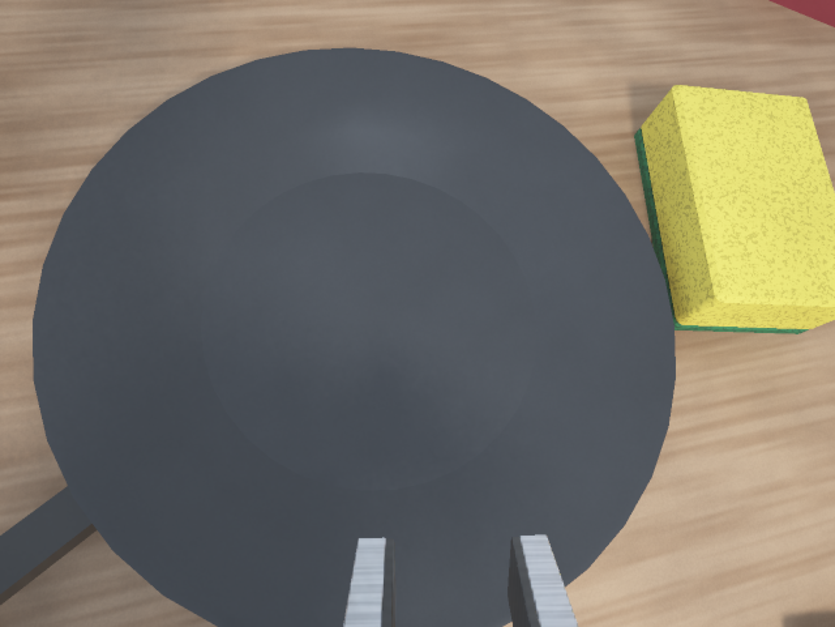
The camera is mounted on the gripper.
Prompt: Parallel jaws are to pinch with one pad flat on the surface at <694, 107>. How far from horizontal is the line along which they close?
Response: 90°

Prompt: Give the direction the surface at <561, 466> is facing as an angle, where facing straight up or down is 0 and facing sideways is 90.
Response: 26°

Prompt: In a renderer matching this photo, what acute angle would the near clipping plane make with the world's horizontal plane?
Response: 22°

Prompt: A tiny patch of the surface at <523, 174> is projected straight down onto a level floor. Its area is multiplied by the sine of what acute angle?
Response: 64°

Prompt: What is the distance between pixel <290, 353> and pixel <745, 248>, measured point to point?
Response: 183 millimeters

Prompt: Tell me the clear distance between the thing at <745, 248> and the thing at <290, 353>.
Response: 12 millimeters

